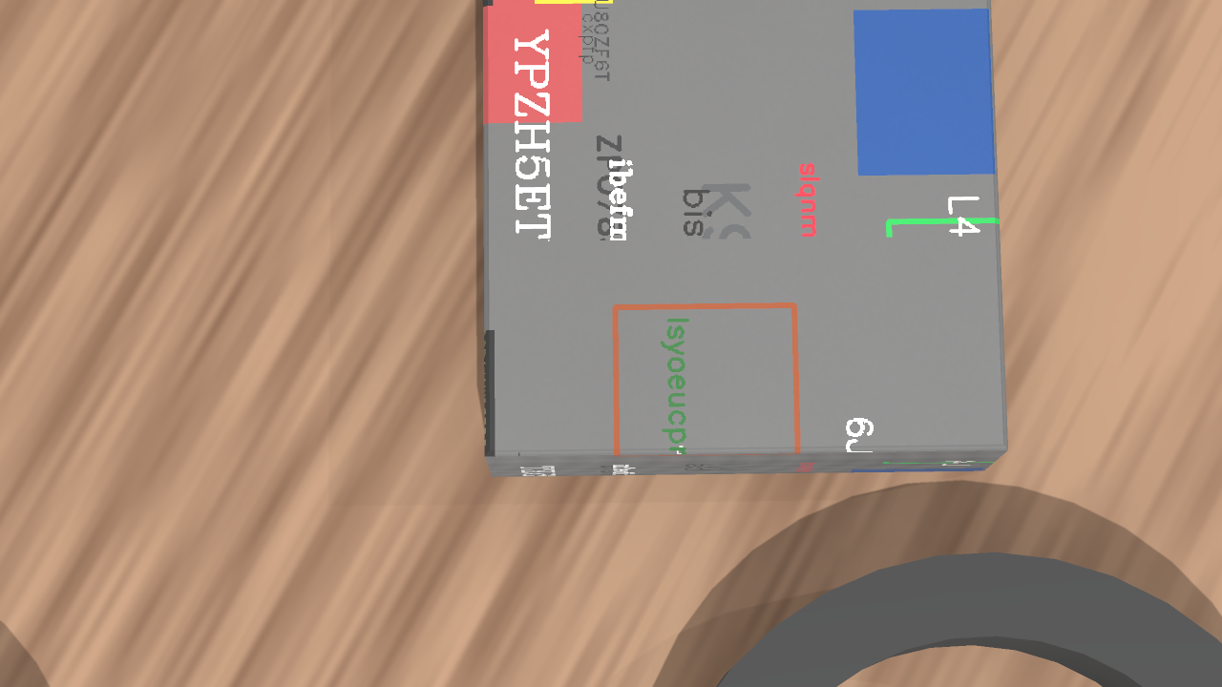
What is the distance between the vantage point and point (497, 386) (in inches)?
15.15

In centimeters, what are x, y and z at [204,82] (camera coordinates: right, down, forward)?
(-6.6, -4.2, 42.0)

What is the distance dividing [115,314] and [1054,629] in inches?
6.08

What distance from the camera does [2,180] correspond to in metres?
0.417

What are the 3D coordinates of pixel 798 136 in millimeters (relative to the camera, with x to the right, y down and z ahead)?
(28, -31, 391)

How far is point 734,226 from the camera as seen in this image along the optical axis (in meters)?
0.389

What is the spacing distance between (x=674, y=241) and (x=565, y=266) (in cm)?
1.7

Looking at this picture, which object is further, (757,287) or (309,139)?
(309,139)

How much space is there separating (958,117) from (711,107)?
37mm

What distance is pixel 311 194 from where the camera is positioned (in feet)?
1.368

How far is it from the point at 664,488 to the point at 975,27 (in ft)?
0.282

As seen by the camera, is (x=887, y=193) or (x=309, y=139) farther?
(x=309, y=139)

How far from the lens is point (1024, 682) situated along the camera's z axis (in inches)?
15.90

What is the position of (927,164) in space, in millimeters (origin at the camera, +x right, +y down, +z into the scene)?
(47, -27, 391)

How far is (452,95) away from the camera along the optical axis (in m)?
0.420

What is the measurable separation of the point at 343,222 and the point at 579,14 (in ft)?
0.175

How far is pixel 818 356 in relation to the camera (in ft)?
1.265

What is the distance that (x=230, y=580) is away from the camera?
40.6 centimetres

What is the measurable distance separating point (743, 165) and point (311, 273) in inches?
2.89

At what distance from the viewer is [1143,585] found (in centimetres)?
40.6
